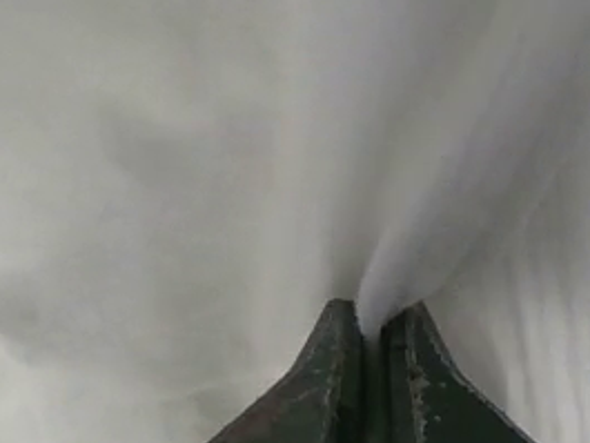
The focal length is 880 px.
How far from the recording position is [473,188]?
135 millimetres

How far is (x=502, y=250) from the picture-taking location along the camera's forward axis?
0.15 metres

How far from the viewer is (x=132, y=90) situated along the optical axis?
14.8 centimetres

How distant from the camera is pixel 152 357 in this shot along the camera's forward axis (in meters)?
0.17

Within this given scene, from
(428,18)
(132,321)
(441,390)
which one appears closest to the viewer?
(441,390)

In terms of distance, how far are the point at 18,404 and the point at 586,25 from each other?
5.30 inches

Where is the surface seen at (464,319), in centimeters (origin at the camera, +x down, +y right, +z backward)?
(1.8, 3.1, -15.7)

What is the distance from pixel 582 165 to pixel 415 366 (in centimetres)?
4.7

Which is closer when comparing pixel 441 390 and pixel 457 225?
pixel 441 390

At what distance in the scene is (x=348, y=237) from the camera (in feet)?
0.47

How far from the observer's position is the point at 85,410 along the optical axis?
0.18 metres

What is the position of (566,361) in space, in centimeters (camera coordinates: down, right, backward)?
(2.6, 5.0, -15.7)

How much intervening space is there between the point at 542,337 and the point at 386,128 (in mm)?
52

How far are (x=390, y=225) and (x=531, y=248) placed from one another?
0.03 meters

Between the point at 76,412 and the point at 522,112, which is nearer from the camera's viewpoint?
the point at 522,112

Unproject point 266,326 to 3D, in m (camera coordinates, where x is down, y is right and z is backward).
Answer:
(0.019, -0.005, -0.160)

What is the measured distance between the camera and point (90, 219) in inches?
6.33

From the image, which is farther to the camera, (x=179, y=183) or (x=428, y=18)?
(x=179, y=183)

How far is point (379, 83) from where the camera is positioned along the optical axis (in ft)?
0.42

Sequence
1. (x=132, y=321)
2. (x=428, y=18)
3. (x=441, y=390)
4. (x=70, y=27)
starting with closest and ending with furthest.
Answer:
(x=441, y=390) < (x=428, y=18) < (x=70, y=27) < (x=132, y=321)

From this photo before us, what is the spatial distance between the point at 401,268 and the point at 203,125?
4.0cm

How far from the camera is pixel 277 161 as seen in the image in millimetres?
144

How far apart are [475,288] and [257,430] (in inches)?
2.83
